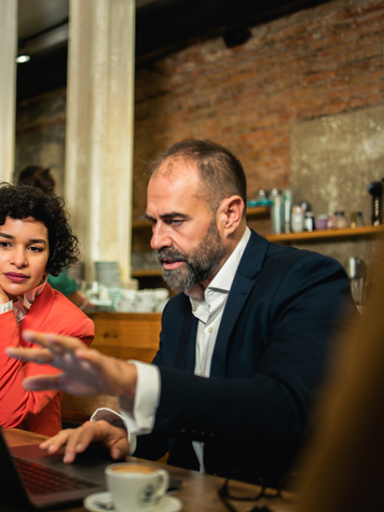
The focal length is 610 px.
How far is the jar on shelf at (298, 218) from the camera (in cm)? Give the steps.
Opposite edges: (298, 205), (297, 232)
Physical span ≈ 25.6 cm
Span in the image = √((298 - 297)² + (232 - 205)²) = 27 px
Distance = focal length · physical span / span in the image = 610 · 25.6 / 27 = 578.4 cm
